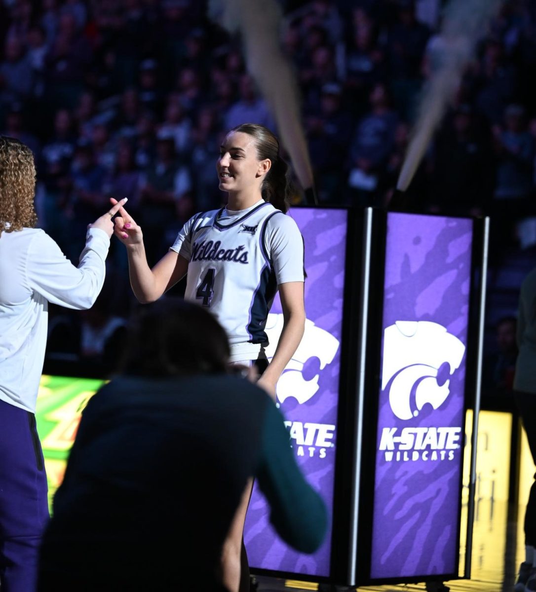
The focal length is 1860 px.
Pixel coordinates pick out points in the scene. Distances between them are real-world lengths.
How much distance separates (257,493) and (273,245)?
156 centimetres

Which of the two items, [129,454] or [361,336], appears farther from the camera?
[361,336]

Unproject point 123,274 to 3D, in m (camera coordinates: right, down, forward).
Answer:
(-1.26, -0.19, 16.20)

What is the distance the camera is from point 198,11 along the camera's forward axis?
20437 millimetres

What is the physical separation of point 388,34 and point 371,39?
29 cm

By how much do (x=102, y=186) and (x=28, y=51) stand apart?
3.66 metres

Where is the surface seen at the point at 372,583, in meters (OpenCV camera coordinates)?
(0.40, 1.10, 7.11)

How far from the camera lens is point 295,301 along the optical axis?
18.9 feet

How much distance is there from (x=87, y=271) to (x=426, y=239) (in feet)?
7.89

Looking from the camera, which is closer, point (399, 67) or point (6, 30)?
point (399, 67)

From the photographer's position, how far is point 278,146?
620cm

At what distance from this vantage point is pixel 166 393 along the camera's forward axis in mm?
2969

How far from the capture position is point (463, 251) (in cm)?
751

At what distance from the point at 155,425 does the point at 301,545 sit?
323 millimetres

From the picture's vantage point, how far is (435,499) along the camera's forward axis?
7.40 metres

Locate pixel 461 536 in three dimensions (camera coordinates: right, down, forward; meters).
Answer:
(1.12, 1.39, 10.73)

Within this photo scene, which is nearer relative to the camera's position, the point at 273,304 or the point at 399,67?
the point at 273,304

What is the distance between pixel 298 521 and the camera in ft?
9.80

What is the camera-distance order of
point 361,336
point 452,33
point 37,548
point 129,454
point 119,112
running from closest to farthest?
point 129,454
point 37,548
point 361,336
point 452,33
point 119,112

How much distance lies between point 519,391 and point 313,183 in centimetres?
126

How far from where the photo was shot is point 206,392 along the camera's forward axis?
9.72ft

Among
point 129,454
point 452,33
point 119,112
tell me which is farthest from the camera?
point 119,112

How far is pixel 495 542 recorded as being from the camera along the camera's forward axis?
32.1 ft
